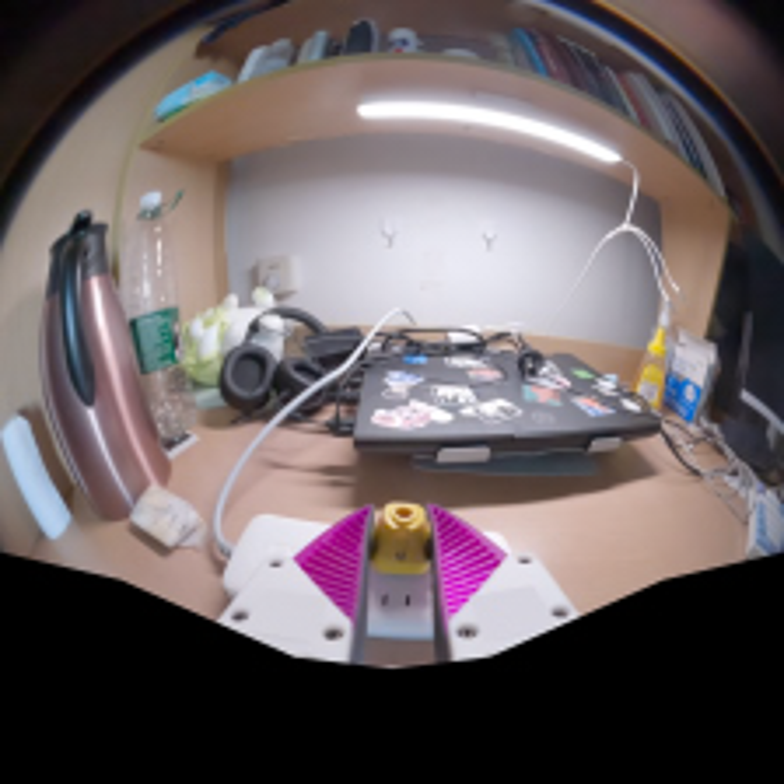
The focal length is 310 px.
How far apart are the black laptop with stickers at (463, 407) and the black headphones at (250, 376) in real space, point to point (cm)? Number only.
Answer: 28.2
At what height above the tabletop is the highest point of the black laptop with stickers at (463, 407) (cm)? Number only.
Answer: 6.1
